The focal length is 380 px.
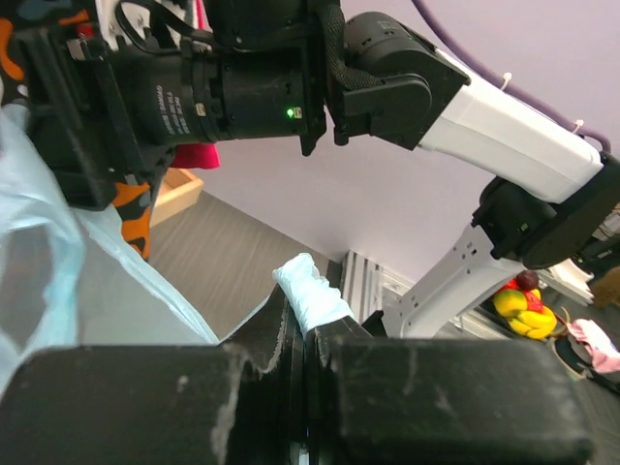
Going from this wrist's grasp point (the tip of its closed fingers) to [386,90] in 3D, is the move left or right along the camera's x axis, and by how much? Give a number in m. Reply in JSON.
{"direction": "right", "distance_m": 0.045}

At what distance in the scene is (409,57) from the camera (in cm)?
21.0

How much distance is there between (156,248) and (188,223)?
9.0cm

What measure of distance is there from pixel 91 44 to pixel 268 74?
9.0 cm

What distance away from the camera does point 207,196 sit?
76.2 cm

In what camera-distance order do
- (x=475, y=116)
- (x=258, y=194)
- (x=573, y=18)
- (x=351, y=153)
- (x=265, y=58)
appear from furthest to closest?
(x=258, y=194) → (x=351, y=153) → (x=573, y=18) → (x=475, y=116) → (x=265, y=58)

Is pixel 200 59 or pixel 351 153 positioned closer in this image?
pixel 200 59

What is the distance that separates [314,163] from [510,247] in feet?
1.437

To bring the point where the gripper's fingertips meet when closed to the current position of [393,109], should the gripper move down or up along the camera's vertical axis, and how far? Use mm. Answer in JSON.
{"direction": "up", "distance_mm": 90}

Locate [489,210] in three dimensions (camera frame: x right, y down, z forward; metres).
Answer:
(0.192, -0.026, 0.407)

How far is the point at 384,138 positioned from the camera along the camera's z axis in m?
0.248

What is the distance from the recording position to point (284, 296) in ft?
0.372

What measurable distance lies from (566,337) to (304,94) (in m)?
2.270

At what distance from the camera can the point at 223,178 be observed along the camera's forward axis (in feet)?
2.563

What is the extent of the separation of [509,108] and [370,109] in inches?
4.65

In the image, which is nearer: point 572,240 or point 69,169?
point 69,169

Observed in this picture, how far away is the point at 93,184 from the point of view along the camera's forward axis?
0.223 meters

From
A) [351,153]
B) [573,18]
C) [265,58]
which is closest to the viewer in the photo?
[265,58]

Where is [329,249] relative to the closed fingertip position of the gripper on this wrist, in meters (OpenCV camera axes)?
(0.046, 0.015, 0.708)

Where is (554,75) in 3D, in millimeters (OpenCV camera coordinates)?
(369, -242, 570)

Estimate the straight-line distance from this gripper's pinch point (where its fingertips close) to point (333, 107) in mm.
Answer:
118

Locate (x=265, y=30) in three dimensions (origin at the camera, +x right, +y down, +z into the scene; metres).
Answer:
(-0.023, -0.105, 0.194)

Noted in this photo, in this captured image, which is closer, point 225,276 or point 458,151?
point 458,151

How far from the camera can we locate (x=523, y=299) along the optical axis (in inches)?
35.63

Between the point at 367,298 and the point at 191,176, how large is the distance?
418 mm

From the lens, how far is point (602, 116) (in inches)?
23.51

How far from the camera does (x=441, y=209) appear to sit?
0.767 meters
